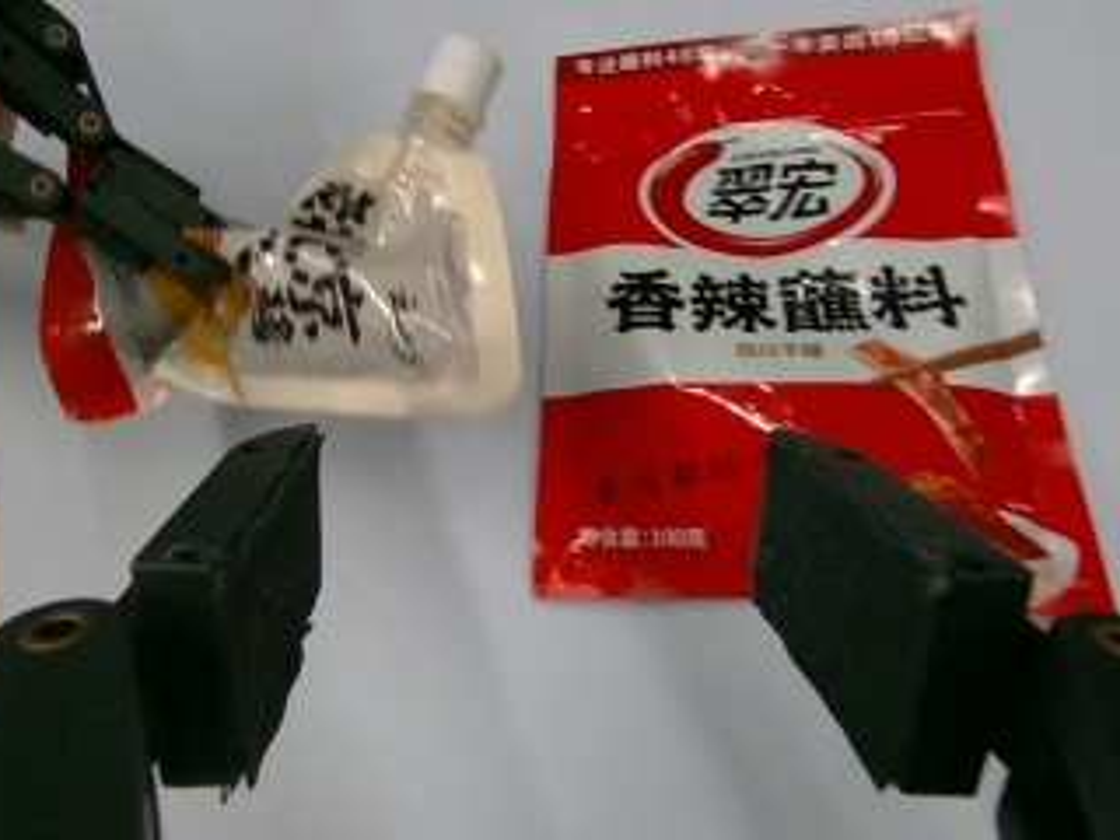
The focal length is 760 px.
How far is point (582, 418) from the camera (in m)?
0.250
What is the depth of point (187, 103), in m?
0.355
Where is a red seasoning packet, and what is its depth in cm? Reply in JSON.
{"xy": [789, 250], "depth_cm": 26.4}
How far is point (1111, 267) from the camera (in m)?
0.252
